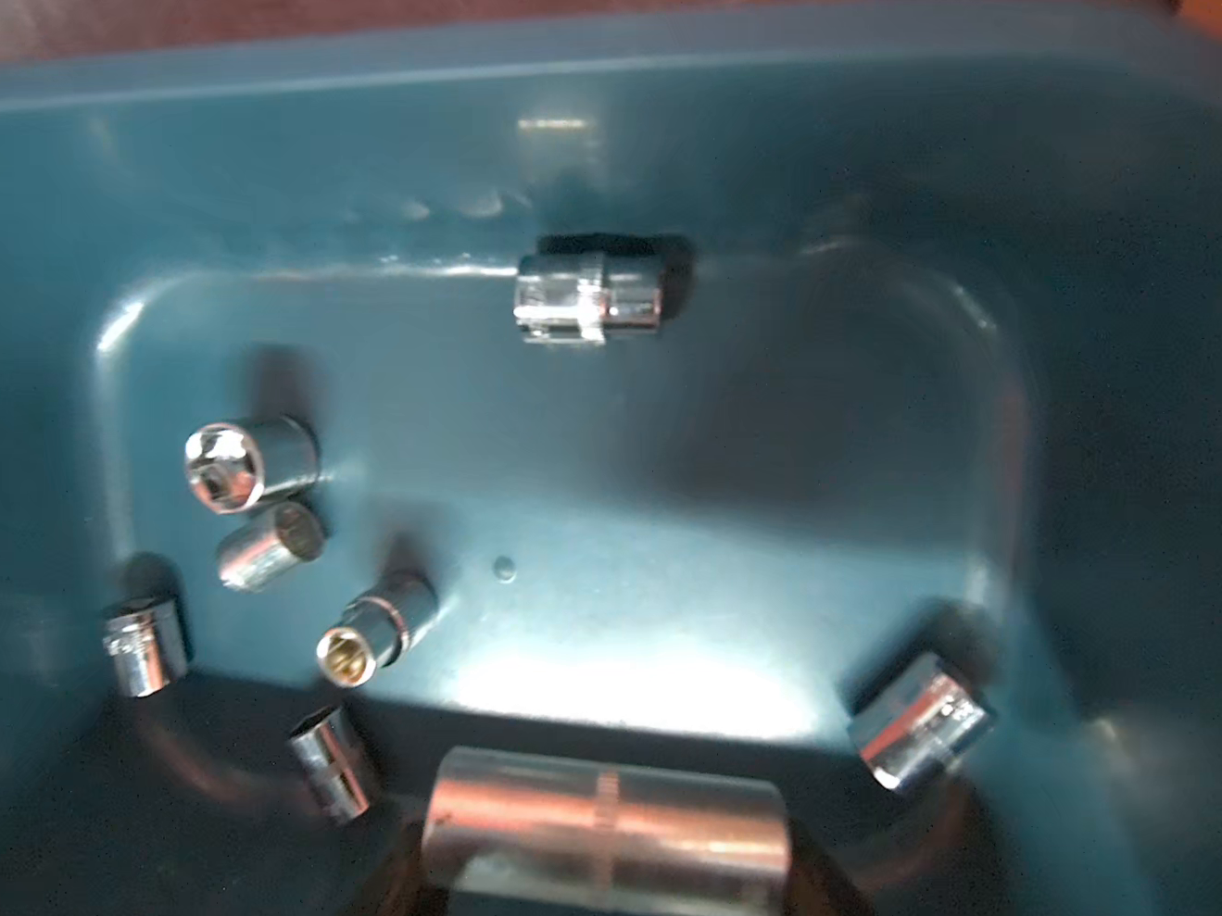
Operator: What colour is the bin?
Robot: Teal blue
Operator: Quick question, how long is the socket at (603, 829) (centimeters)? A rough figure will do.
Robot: 5cm.
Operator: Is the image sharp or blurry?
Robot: Blurry
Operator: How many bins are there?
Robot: There is one bin.
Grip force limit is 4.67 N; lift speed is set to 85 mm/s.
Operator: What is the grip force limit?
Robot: 4.67 N
